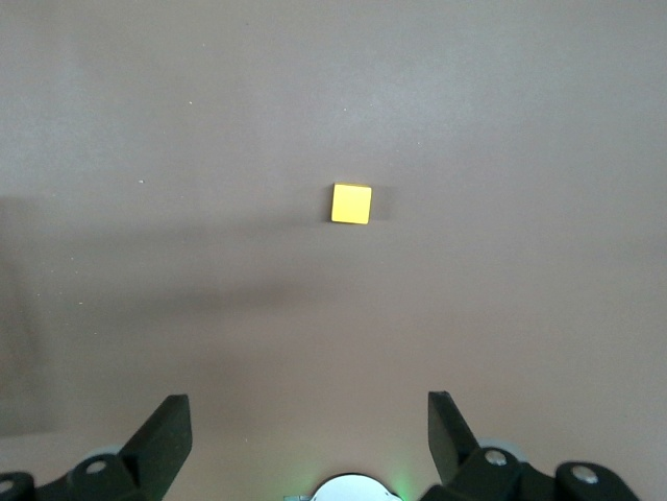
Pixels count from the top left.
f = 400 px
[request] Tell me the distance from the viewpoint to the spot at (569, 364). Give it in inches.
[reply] about 25.6 inches
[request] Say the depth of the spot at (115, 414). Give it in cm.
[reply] about 66.4 centimeters
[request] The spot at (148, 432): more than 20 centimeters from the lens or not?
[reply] no
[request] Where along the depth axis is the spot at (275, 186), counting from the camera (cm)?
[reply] about 57.8 centimeters
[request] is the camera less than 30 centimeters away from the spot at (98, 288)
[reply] no
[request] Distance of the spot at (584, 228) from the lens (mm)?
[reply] about 596 millimeters
